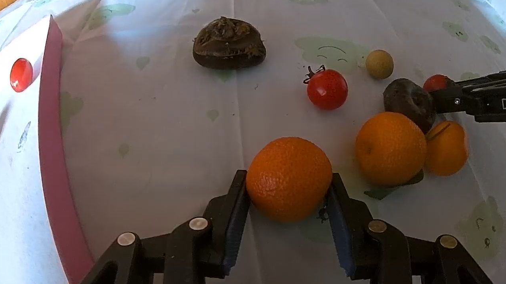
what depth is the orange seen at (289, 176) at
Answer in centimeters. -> Somewhere near 9.5 cm.
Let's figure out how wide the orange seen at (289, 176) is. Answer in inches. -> Around 1.4 in across.
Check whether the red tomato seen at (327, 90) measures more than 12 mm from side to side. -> yes
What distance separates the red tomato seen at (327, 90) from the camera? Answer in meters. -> Roughly 0.147 m from the viewpoint.
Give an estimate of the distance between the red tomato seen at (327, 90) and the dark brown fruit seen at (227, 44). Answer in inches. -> 2.8 in
